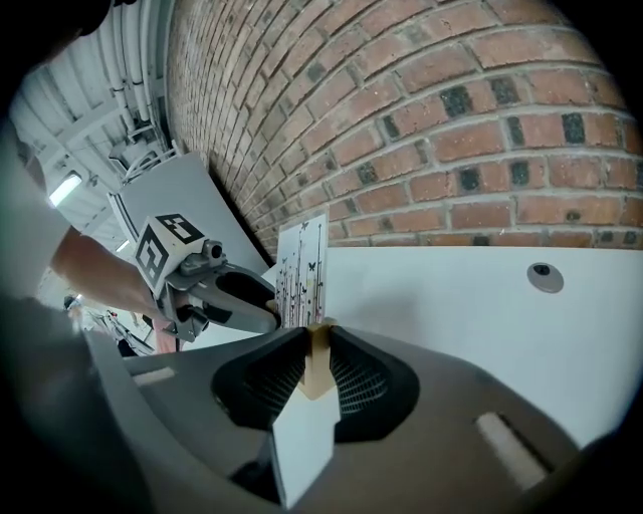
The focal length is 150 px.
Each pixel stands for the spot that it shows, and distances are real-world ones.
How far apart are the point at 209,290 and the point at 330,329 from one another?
5.22 inches

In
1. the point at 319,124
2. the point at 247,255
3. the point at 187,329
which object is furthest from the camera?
the point at 247,255

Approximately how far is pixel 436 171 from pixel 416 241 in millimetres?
150

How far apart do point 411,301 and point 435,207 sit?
174mm

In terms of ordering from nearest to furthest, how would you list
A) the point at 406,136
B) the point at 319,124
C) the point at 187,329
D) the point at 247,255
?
the point at 187,329, the point at 406,136, the point at 319,124, the point at 247,255

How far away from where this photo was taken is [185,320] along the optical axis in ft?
0.475

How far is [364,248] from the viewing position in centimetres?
39.0

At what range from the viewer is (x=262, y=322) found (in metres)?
0.146

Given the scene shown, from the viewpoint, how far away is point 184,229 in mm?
150

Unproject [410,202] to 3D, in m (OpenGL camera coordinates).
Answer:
(0.172, 0.101, -0.255)

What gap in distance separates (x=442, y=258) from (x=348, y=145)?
0.279m

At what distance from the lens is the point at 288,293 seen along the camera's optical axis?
143 millimetres

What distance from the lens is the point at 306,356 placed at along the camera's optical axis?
0.105 meters

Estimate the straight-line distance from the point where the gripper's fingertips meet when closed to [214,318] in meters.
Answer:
0.112

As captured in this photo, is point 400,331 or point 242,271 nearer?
point 400,331

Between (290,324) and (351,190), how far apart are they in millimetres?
302

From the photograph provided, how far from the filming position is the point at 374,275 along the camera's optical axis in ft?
0.937

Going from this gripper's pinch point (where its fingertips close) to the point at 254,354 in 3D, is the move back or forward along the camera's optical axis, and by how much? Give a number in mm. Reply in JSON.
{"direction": "back", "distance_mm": 48}

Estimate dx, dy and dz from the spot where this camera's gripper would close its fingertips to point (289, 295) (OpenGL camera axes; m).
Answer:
(-0.022, 0.014, -0.034)

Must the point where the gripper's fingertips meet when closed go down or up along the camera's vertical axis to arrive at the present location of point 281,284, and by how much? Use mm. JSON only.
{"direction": "up", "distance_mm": 22}

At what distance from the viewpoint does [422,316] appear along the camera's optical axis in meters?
0.169

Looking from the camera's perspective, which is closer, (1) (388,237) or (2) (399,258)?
(2) (399,258)

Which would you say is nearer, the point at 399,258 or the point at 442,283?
the point at 442,283

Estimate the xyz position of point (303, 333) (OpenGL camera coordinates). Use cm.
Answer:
(-1.2, -5.7, -10.2)

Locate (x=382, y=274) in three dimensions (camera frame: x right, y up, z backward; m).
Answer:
(0.119, -0.037, -0.277)

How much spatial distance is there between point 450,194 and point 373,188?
0.147m

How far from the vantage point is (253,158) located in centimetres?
47.2
